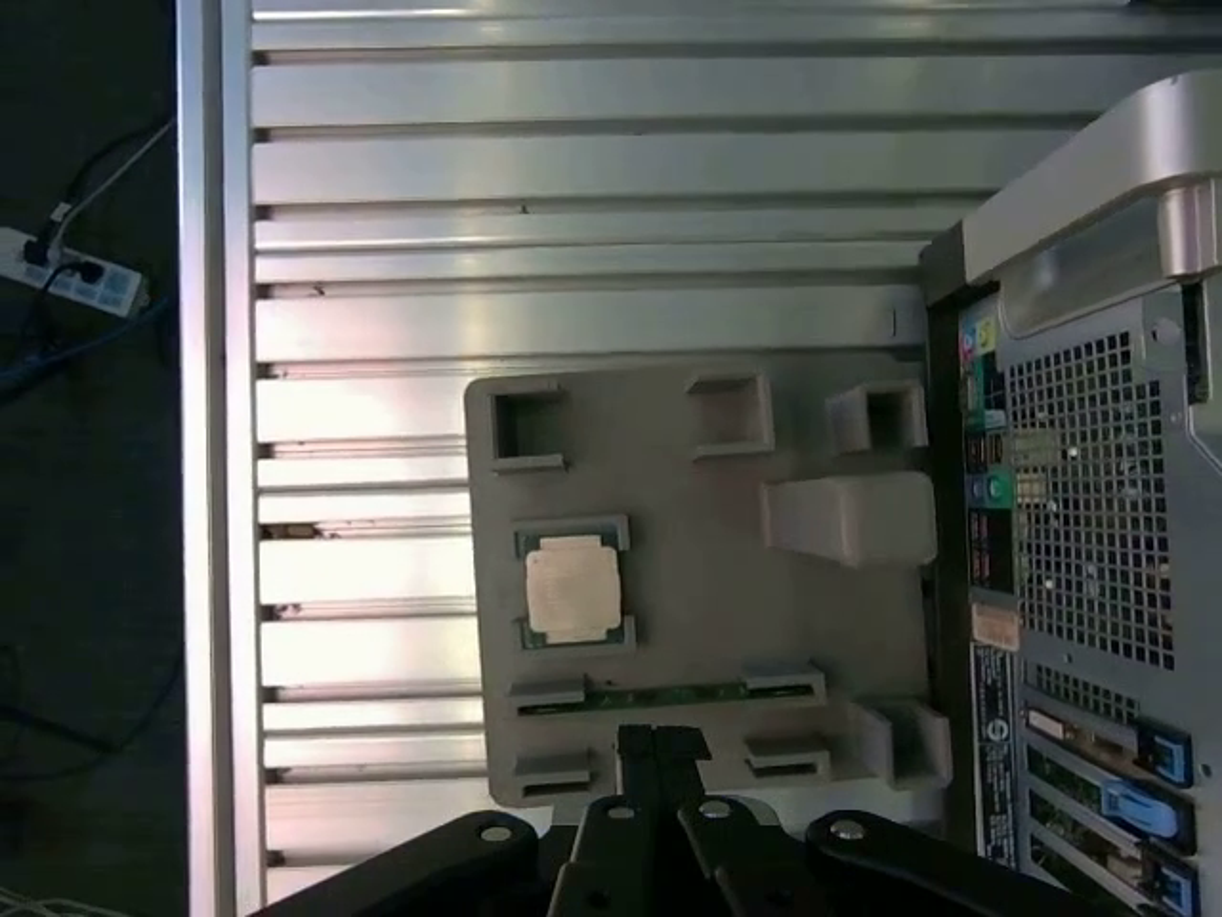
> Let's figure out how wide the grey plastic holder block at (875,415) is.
approx. 1.7 inches
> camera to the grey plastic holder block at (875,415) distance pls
approx. 14.0 inches
